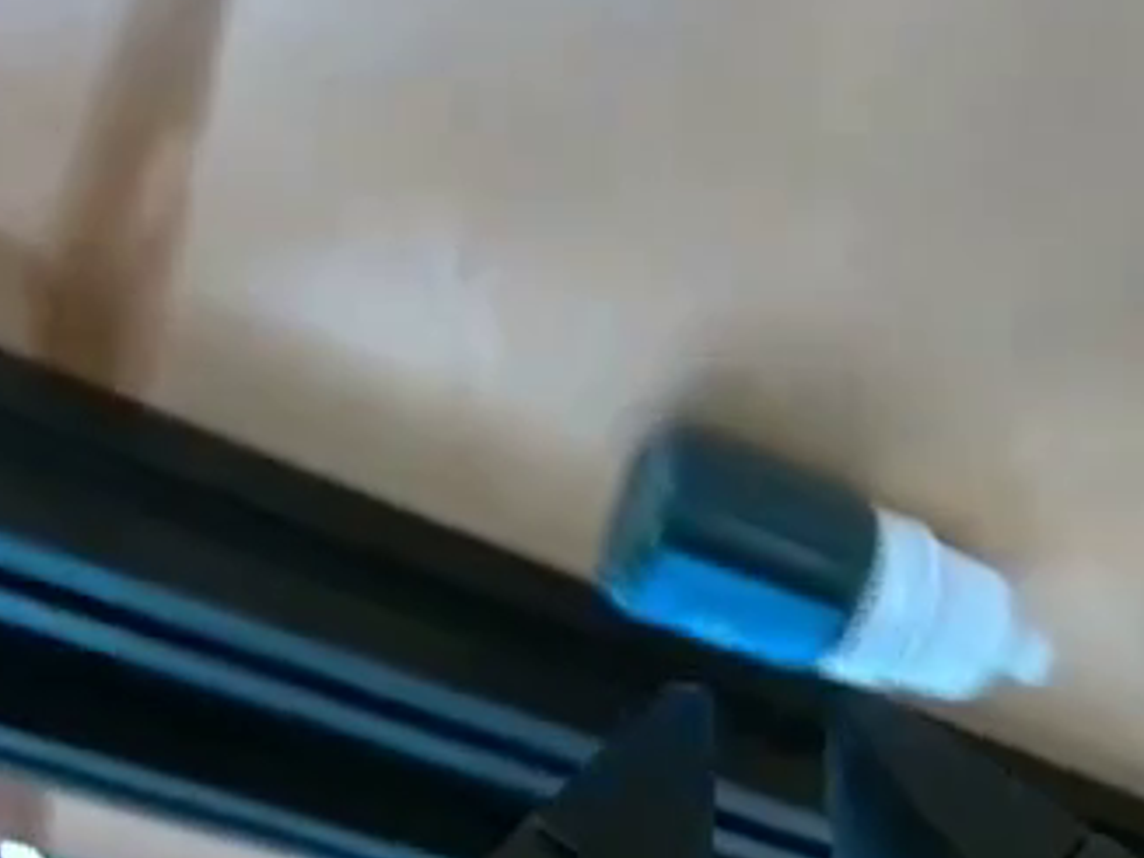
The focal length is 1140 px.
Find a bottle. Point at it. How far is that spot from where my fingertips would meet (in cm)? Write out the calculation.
Where the fingertips would meet: at (788, 750), depth ~ 11.0 cm
Bottle: at (757, 562), depth ~ 12.2 cm
Forward = object depth - fingertip depth = 12.2 - 11.0 = 1.2 cm
Right of the fingertips ~ -0.2 cm
Down from the fingertips ~ -1.8 cm
Straight-line distance = sqrt(forward**2 + right**2 + down**2) = sqrt(1.2**2 + (-0.2)**2 + (-1.8)**2) = 2.2 cm
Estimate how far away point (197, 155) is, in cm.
9.7
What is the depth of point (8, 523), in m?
0.116
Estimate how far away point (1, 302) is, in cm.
11.4
